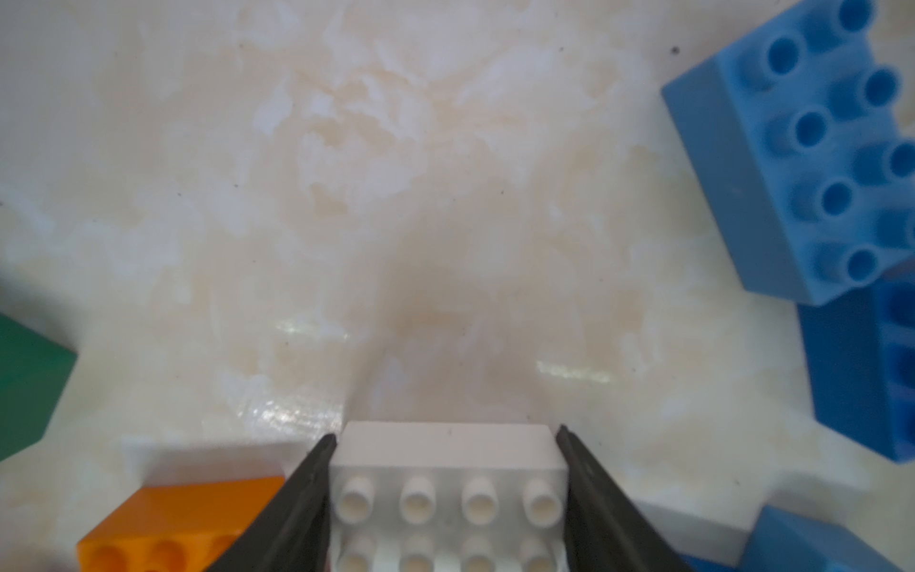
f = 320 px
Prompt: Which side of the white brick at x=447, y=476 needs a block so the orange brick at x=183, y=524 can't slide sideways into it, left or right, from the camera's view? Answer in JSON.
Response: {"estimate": "left"}

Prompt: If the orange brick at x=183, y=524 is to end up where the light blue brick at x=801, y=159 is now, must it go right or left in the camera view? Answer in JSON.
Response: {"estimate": "right"}

